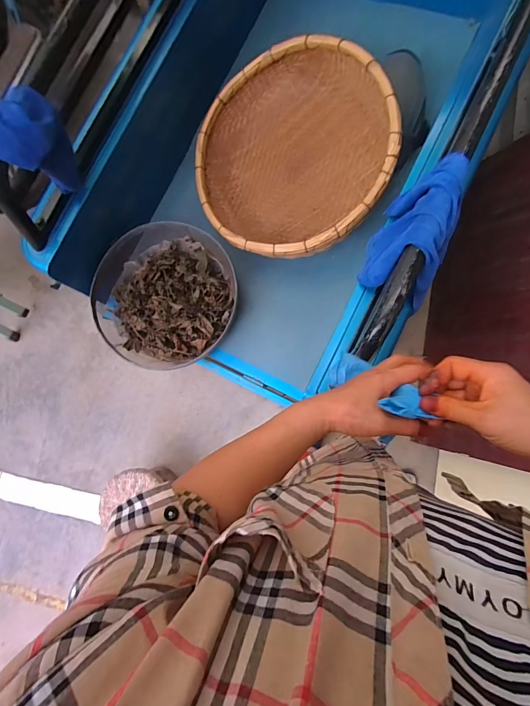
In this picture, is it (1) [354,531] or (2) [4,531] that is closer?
(1) [354,531]

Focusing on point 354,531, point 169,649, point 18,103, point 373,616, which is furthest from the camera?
point 18,103

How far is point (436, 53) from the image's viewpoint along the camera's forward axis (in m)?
0.974

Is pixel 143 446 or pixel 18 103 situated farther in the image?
pixel 143 446

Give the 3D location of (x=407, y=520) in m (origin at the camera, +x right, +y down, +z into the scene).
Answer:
(0.101, 0.119, 0.246)

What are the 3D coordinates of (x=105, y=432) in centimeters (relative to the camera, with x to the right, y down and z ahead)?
(-64.2, 31.9, 139.6)

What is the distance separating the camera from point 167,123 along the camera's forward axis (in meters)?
0.987

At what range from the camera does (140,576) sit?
0.213 meters

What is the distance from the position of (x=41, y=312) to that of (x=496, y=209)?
177.2cm

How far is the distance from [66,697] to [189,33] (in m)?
1.295

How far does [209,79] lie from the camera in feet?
3.458

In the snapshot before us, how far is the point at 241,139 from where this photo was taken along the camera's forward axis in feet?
3.353

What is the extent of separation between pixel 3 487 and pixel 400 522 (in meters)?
1.691

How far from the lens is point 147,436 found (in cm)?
133.4

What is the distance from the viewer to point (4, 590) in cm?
135.2

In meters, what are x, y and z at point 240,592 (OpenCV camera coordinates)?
(-0.014, 0.138, 0.200)

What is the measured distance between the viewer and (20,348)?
4.787 ft

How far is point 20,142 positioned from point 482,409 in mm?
852

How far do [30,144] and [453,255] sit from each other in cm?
123.8

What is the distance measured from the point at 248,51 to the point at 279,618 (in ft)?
4.644

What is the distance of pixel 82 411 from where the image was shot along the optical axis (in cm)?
142.0

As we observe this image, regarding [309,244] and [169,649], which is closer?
[169,649]

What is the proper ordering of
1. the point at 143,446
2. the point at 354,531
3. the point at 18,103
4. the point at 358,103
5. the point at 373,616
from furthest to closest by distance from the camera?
the point at 143,446, the point at 358,103, the point at 18,103, the point at 354,531, the point at 373,616
